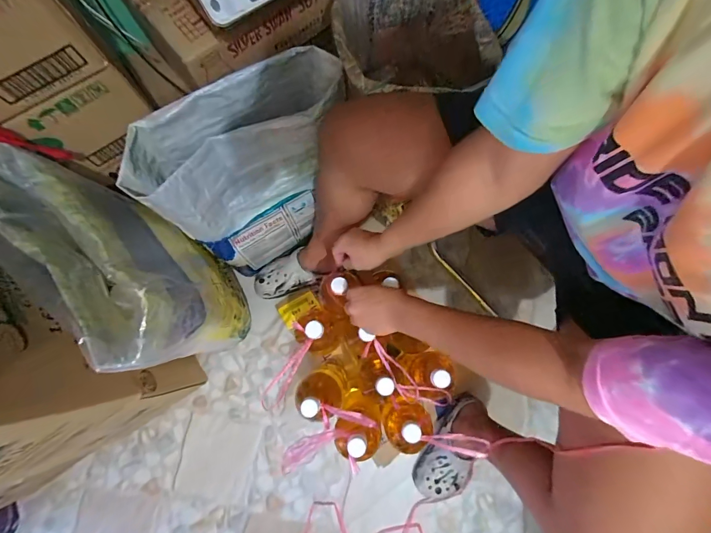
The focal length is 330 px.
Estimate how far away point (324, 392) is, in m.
0.658
